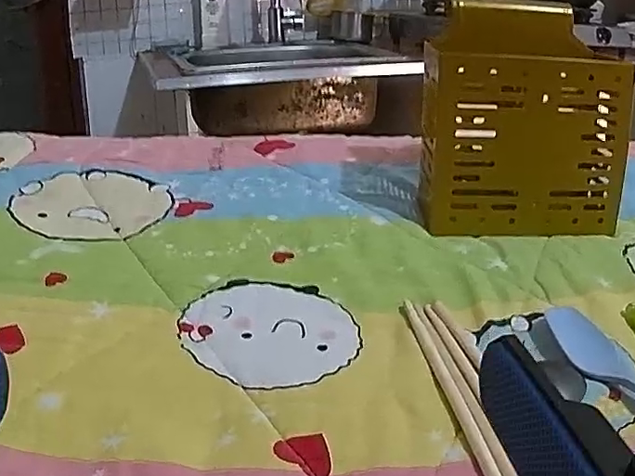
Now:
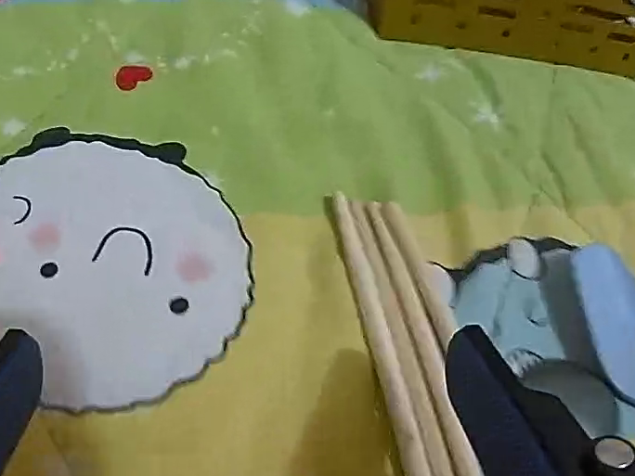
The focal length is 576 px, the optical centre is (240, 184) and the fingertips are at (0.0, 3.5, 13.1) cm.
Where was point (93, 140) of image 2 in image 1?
[263, 284]
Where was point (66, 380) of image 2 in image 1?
[260, 377]
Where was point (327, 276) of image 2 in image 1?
[403, 337]
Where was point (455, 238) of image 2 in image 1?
[476, 317]
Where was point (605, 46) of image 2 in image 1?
[583, 216]
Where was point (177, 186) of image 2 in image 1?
[315, 303]
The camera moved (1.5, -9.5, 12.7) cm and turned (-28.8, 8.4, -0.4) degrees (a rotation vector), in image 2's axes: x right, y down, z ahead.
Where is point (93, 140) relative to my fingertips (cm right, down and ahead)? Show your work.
In image 1: (263, 284)
Lens distortion: small
Without the rotation = (263, 284) rotated by (28.8, -8.4, 0.4) degrees = (176, -15)
Shift in y = -15 − 140 = -155 px
Pixels from centre = -15 − 184 = -199 px
Depth = (focal length × move down − pixels from centre × move ahead) / shift = (576 × (-9.5) − (-199) × 12.7) / (-155) = (-5472 − (-2527.3)) / (-155) = -2944.7 / (-155) = 19.0 cm
Right of the camera ≈ -5.0 cm
Down from the camera ≈ -1.5 cm
From the fingertips = (right, down, depth) − fingertips = (-5.0, -1.5, 19.0) − (0.0, 3.5, 13.1) = (-5.0, -5.0, 5.9) cm
Between the fingers? no
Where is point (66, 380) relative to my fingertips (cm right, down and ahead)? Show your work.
In image 1: (260, 377)
Lens distortion: large, but it mostly cancels out here
Without the rotation = (260, 377) rotated by (28.8, -8.4, 0.4) degrees = (174, 79)
Shift in y = 79 − 380 = -301 px
Pixels from centre = 79 − 184 = -105 px
Depth = (focal length × move down − pixels from centre × move ahead) / shift = (576 × (-9.5) − (-105) × 12.7) / (-301) = (-5472 − (-1333.5)) / (-301) = -4138.5 / (-301) = 13.7 cm
Right of the camera ≈ -4.5 cm
Down from the camera ≈ 5.1 cm
From the fingertips = (right, down, depth) − fingertips = (-4.5, 5.1, 13.7) − (0.0, 3.5, 13.1) = (-4.5, 1.6, 0.6) cm
Between the fingers? maybe
